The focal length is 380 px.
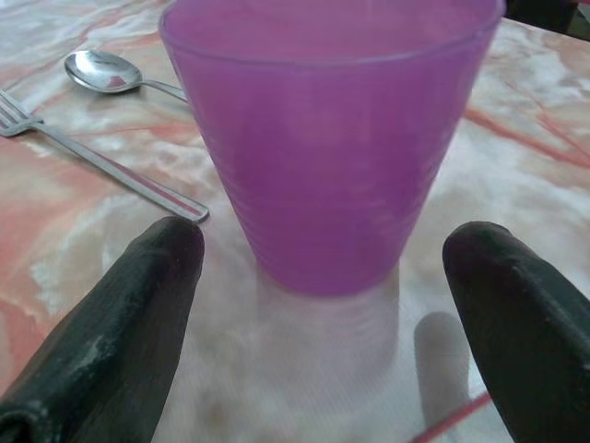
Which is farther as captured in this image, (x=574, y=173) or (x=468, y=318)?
(x=574, y=173)

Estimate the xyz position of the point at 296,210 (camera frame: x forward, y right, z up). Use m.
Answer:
(0.088, -0.001, 0.001)

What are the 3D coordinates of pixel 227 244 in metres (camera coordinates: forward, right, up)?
(0.141, -0.028, -0.011)

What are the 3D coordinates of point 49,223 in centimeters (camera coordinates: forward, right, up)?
(15.5, -10.6, -0.4)

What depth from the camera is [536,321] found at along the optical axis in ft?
0.206

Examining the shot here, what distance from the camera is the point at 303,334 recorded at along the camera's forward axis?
4.46 inches

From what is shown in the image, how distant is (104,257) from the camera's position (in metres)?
0.140

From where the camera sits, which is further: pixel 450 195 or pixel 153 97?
pixel 153 97

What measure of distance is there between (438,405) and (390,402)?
0.041 feet

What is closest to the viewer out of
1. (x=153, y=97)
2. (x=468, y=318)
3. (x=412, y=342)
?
(x=468, y=318)

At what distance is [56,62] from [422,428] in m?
0.350

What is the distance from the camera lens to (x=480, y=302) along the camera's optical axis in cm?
8.1

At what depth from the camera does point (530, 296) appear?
6.5cm

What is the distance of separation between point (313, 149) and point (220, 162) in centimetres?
2.9

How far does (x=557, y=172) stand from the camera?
0.529 ft

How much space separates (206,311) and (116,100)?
0.587ft

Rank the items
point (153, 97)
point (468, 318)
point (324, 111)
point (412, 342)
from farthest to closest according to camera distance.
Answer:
point (153, 97) > point (412, 342) > point (468, 318) > point (324, 111)

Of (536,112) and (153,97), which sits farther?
(153,97)

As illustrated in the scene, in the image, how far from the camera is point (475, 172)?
16.4 centimetres

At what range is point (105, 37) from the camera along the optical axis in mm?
333

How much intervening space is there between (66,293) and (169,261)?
0.253 feet

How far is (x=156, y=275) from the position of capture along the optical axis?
0.236ft

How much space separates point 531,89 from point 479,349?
0.194 meters
